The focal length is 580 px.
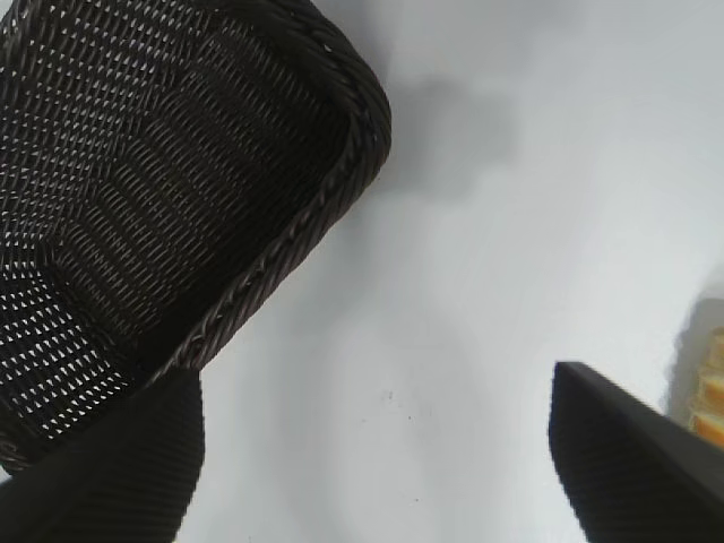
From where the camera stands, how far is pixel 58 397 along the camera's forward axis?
1.078ft

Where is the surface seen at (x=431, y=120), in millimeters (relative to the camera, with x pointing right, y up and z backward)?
(35, 75, -312)

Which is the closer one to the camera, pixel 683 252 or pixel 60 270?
pixel 683 252

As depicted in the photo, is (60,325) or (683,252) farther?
(60,325)

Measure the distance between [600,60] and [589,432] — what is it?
0.784ft

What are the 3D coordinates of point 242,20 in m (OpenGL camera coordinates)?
(-0.071, 0.138, -0.337)

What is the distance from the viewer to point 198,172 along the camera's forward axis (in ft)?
1.152

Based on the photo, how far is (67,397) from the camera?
331 millimetres

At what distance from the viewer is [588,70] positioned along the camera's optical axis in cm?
28.7

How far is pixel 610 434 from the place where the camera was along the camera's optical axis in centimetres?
9.0

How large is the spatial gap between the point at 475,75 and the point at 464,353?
0.480 feet

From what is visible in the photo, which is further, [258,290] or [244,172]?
[244,172]

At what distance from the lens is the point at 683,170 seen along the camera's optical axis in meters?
0.274

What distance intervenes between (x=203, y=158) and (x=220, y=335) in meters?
0.134

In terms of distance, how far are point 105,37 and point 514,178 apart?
0.226 meters

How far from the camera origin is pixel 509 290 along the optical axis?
300mm

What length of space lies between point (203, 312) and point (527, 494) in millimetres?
208

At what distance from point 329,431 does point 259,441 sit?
4.6 centimetres

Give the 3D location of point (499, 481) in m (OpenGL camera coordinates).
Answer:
(0.069, -0.116, -0.304)

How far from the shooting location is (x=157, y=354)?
1.180 ft

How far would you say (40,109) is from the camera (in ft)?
1.026
